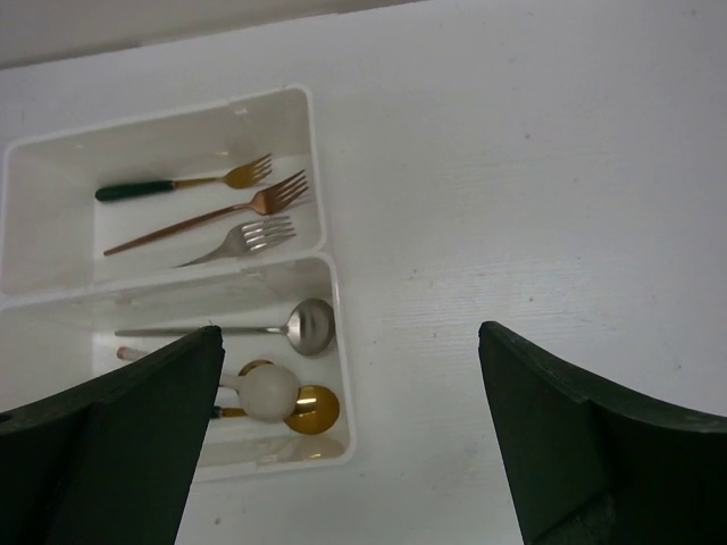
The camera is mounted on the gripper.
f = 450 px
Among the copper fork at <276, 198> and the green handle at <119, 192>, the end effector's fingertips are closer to the copper fork.
